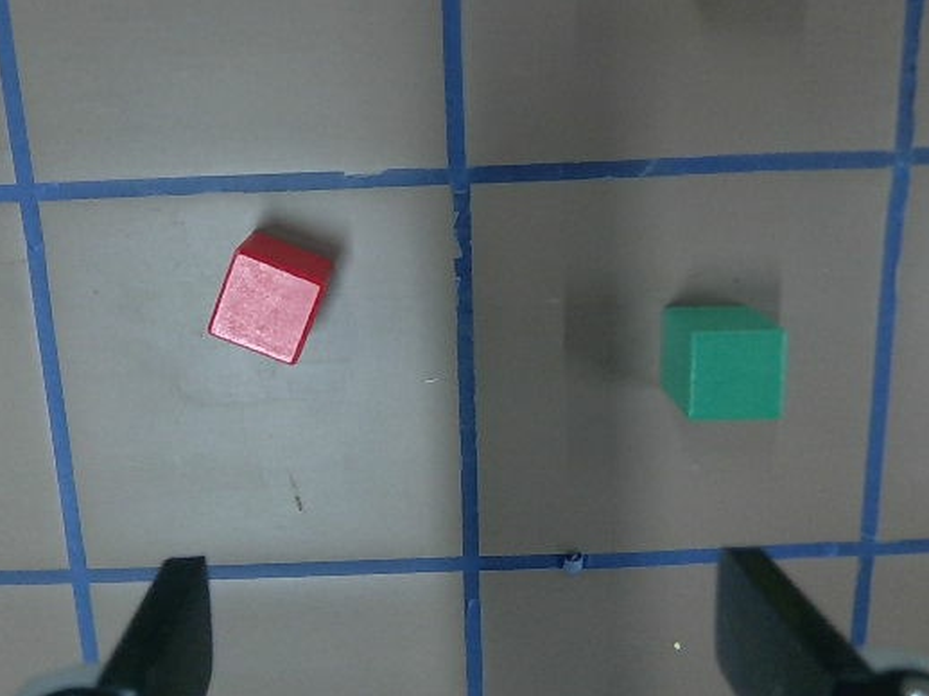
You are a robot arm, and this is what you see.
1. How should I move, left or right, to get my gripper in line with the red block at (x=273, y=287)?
Left
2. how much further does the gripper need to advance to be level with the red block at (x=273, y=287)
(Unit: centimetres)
26.4 centimetres
